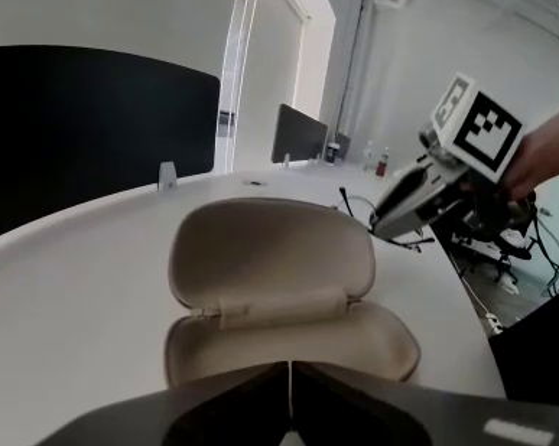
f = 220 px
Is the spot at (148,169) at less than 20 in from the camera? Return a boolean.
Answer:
true
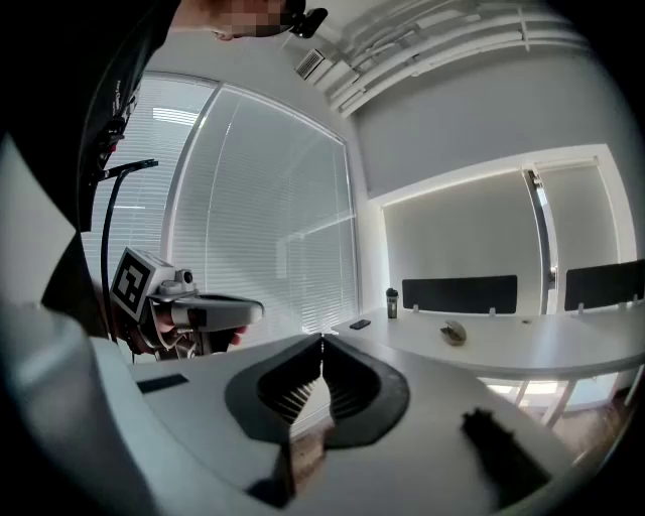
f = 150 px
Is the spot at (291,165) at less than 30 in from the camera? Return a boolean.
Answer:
false
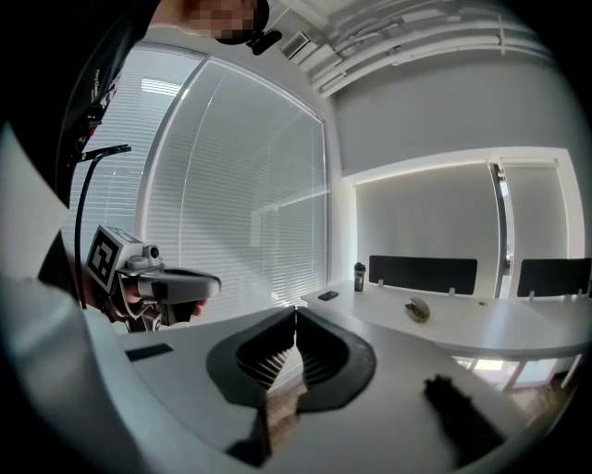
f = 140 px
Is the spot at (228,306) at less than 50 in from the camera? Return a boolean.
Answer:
true
